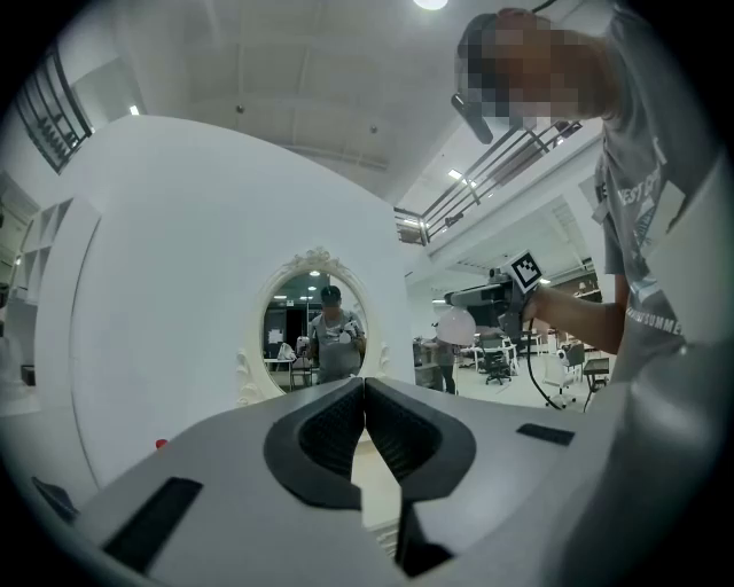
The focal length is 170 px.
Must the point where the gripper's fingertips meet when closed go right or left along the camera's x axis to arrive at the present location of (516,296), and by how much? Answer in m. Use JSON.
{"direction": "right", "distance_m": 0.271}

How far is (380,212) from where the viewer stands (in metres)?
1.015

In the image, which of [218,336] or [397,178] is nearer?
[218,336]

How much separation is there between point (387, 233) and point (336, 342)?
0.675 metres

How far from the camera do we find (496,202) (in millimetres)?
1841

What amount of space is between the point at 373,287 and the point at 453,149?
515.4cm

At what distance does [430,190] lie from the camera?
475.5 centimetres

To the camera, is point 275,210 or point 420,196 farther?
point 420,196

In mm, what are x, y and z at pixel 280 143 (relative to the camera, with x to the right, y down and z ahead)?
(-2229, -3993, 3453)

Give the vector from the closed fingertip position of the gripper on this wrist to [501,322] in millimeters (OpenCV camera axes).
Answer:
(264, 3, 180)

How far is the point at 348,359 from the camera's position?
0.722m

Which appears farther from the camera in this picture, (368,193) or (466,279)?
(466,279)

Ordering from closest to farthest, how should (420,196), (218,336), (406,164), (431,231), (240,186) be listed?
(218,336) → (240,186) → (431,231) → (406,164) → (420,196)

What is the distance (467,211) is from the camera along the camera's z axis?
272.2cm

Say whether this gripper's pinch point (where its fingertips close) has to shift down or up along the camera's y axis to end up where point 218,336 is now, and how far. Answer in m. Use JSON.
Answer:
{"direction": "down", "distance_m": 0.104}

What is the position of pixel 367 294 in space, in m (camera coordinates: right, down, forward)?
(0.013, -0.001, 0.809)

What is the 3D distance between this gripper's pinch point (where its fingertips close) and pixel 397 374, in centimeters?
75.4

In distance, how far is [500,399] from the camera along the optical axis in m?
2.438

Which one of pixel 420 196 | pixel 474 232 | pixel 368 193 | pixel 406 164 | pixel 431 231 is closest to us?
pixel 368 193

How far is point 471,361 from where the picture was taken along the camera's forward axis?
463.2cm

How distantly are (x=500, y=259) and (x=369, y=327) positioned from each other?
12.921 ft

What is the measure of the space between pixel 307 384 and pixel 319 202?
89.2 cm

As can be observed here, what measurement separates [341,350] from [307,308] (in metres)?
0.230

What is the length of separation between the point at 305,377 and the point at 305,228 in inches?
26.42

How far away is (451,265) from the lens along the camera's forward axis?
3.129m

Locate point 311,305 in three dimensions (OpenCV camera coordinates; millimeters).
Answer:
(-233, 49, 736)

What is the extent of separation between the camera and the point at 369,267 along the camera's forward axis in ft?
2.830
